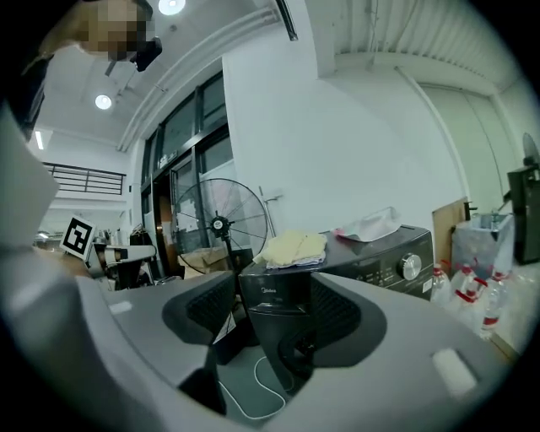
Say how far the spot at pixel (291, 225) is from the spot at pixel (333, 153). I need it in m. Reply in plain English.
Straight line: 0.713 meters.

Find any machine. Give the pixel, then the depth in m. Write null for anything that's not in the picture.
(370, 261), 0.245 meters

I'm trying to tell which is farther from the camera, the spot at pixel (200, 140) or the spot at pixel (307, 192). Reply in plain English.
It would be the spot at pixel (200, 140).

